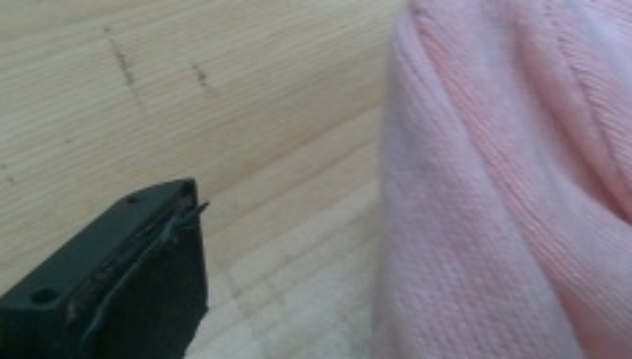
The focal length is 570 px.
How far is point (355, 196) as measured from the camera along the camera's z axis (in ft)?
0.546

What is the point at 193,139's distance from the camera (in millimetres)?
181

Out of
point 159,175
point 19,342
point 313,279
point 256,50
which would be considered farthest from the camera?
point 256,50

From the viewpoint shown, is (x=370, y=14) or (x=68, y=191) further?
(x=370, y=14)

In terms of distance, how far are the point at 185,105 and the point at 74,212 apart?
46 millimetres

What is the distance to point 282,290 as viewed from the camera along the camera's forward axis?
0.155 meters

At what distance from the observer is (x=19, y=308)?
6.4 centimetres

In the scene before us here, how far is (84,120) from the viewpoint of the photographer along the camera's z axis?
18.8 cm

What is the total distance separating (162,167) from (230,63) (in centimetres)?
4.3

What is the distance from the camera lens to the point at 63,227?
0.170m

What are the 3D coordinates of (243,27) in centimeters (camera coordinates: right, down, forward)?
(-2.5, -5.3, 20.1)

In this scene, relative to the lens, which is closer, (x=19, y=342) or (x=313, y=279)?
(x=19, y=342)

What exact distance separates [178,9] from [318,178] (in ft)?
0.285

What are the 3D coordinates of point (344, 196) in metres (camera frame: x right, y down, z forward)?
(0.009, 0.005, 0.167)

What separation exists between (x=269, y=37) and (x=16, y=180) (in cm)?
9.0

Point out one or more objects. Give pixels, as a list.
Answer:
- pink knitted beanie [612, 183]

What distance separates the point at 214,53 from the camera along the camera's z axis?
0.646 ft

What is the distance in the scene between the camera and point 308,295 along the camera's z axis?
15.4cm
